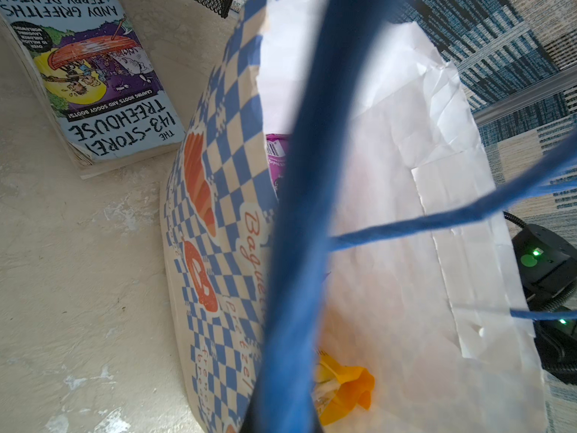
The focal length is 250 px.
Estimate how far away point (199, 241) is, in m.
0.172
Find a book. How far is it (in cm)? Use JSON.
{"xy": [75, 42], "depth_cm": 28.2}
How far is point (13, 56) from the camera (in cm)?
27.4
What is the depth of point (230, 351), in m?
0.160
